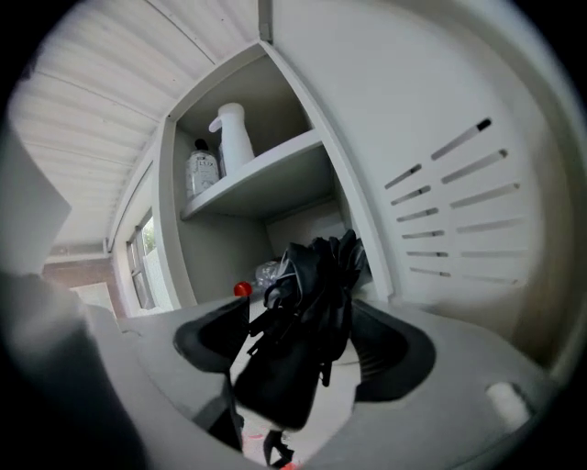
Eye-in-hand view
Quick one: depth of the point at <372, 197>?
8.3 centimeters.
Quick one: depth of the point at <212, 285>?
22.7 centimeters.
Quick one: depth of the point at <294, 203>?
41.3 centimeters.
Quick one: depth of the point at <391, 218>?
7.8 centimeters.
Quick one: depth of the point at <182, 150>?
21.7 centimeters.
Quick one: depth of the point at <320, 162>?
20.0 centimeters.
Depth reading at the point at <182, 302>?
15.1 centimeters.
